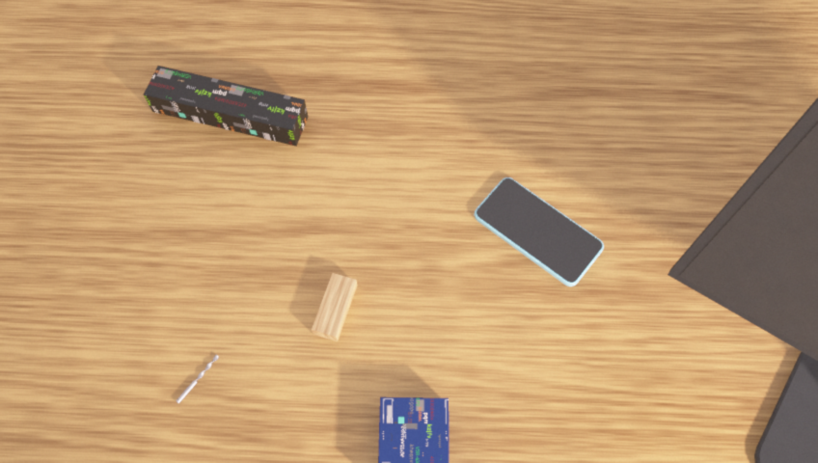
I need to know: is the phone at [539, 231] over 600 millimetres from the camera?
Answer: yep
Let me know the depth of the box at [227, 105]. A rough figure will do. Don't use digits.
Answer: nine hundred four millimetres
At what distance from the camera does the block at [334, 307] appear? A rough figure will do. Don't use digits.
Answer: eight hundred twenty millimetres
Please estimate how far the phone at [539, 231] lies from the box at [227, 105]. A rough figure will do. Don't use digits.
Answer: four hundred two millimetres
